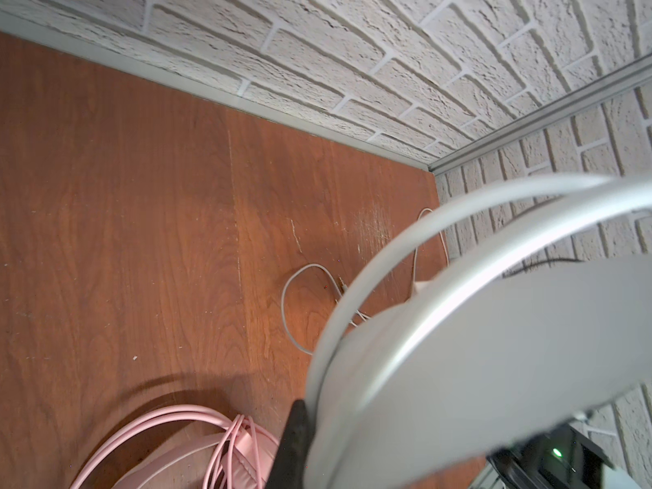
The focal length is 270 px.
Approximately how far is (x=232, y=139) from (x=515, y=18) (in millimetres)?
435

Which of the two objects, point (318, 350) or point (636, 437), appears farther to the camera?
point (636, 437)

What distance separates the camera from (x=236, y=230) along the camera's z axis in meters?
0.382

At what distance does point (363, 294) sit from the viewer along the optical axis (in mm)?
86

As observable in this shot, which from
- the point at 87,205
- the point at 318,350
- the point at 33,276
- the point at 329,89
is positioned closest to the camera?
the point at 318,350

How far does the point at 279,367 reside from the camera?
1.249ft

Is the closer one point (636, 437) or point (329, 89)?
point (329, 89)

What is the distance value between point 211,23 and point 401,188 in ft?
1.573

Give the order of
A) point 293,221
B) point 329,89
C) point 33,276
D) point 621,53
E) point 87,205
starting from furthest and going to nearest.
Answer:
1. point 621,53
2. point 329,89
3. point 293,221
4. point 87,205
5. point 33,276

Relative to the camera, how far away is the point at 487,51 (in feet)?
1.515

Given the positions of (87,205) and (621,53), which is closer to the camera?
(87,205)

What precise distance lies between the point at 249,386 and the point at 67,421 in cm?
17.9

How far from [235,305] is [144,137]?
0.225 meters

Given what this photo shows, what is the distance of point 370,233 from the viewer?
1.852 feet

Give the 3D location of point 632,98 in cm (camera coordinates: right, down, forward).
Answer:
(57.7, -25.7, 55.2)

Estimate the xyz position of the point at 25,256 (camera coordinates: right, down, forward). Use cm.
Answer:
(-28.0, 1.1, 24.3)

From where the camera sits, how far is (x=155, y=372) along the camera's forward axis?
0.288m

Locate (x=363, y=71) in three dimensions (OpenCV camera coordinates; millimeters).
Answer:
(60, -260, 456)

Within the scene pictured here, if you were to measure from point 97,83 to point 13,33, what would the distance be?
74 millimetres

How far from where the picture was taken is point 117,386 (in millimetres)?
266

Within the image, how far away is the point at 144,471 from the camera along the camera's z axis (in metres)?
0.250

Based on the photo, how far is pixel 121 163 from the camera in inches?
12.17

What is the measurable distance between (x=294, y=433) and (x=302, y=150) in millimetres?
467
